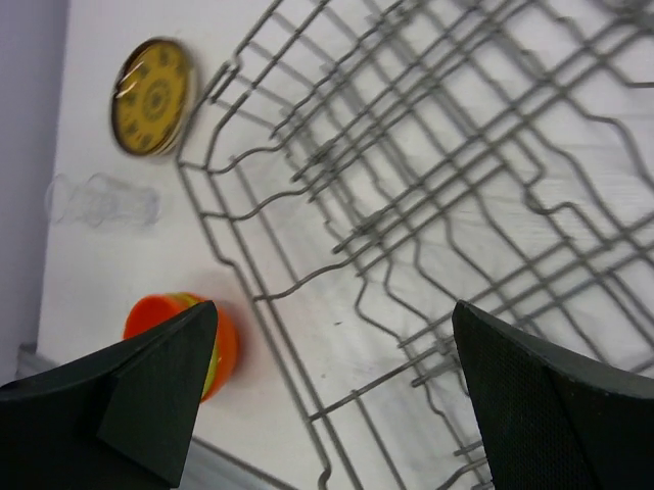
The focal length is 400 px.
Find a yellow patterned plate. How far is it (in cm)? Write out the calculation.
Position in the image: (153, 96)
Endpoints: (128, 152), (175, 41)
Apparent size = sqrt((175 - 128)**2 + (152 - 41)**2) = 121 px
Actual size ~ 14.9 cm
Depth = focal length * actual size / apparent size = 400 * 14.9 / 121 = 49.3 cm
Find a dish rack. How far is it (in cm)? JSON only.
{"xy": [391, 160], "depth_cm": 33.9}
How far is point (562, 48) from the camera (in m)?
0.277
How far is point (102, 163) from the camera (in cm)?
59.3
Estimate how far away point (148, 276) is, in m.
0.519
